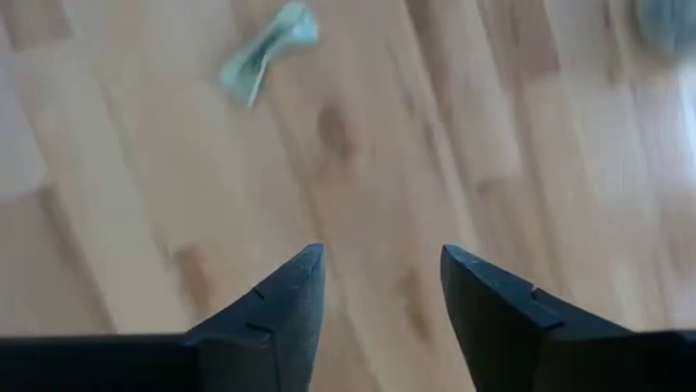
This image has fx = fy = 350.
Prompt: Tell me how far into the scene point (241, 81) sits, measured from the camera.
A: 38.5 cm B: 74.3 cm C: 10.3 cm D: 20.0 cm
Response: D

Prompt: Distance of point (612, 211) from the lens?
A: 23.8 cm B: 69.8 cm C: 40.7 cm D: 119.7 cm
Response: A

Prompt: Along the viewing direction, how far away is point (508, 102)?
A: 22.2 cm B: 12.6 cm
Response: A

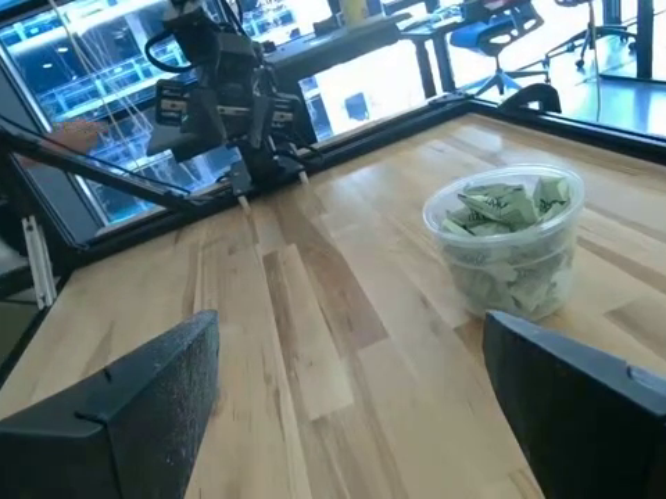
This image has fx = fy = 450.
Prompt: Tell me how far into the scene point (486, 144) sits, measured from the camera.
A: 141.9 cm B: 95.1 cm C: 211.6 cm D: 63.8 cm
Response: D

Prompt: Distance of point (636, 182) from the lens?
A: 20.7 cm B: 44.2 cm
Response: B

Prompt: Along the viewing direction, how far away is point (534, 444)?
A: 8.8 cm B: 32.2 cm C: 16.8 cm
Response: A

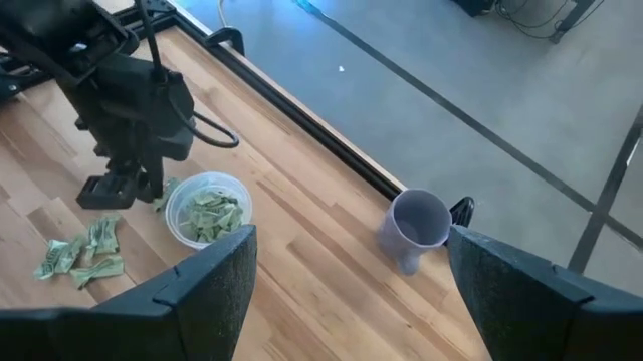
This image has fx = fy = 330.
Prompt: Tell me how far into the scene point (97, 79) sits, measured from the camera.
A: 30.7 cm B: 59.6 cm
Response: A

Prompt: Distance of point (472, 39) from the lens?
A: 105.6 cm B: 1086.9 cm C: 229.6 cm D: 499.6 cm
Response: C

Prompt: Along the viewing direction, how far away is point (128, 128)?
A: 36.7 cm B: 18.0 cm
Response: A

